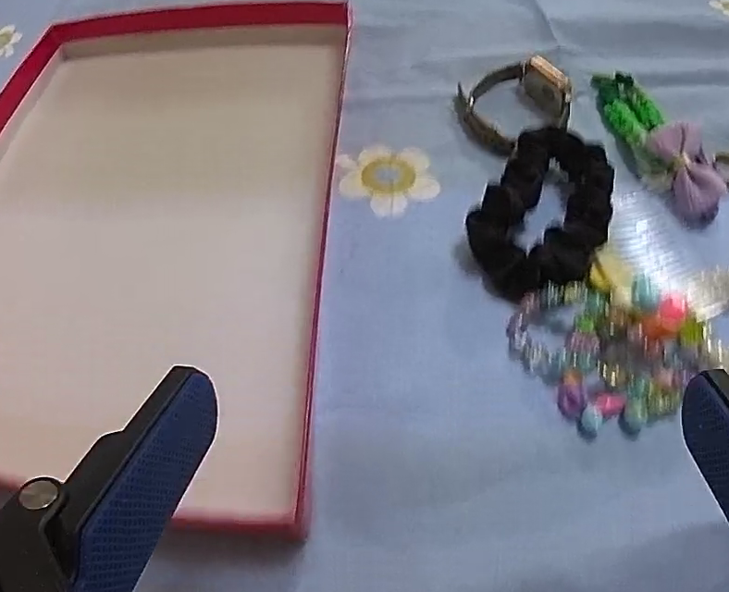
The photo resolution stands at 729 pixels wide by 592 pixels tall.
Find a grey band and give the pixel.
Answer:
(523,99)

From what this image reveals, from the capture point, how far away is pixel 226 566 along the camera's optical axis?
0.562ft

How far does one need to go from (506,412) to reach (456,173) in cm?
11.8

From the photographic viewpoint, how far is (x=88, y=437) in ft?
0.651

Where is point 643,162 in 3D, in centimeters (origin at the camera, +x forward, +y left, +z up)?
(25.7, -14.0, 6.5)

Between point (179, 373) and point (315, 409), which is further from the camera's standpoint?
point (315, 409)

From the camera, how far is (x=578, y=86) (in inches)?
11.56

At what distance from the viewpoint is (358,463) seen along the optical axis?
19.2cm

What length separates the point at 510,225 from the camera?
225mm

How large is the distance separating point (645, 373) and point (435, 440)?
0.082m

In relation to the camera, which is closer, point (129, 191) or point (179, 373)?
point (179, 373)

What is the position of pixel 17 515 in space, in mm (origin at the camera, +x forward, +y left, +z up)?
(70, 53, -34)

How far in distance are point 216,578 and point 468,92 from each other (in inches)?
10.32

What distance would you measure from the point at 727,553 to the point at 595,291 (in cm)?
12.1

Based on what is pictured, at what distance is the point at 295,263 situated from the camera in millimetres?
238

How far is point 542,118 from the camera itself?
281 mm

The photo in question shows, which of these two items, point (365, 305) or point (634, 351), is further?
point (365, 305)

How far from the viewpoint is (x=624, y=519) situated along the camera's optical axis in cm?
17.2
